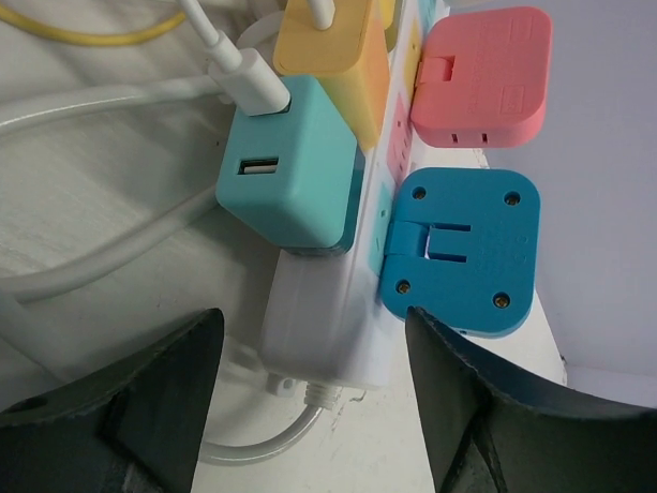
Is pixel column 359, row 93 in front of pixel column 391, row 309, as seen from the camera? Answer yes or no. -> yes
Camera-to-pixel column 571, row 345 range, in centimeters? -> 82.8 centimetres
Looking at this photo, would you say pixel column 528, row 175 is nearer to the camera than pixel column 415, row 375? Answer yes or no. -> no
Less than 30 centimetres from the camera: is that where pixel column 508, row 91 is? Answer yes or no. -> yes
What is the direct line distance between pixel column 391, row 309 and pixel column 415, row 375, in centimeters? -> 3.2 centimetres
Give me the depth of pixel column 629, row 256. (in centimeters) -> 52.7 centimetres
